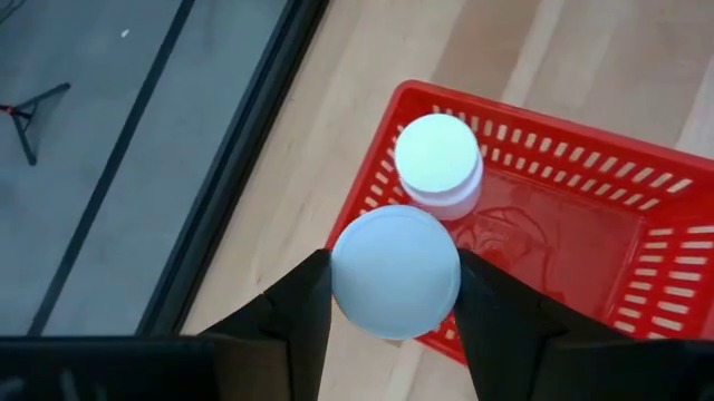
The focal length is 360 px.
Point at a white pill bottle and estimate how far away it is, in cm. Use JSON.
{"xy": [437, 155], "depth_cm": 14.4}
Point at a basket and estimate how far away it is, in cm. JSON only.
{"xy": [591, 218], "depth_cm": 18.9}
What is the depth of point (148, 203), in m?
1.38
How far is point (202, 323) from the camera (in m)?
0.24
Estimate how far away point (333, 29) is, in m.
0.26
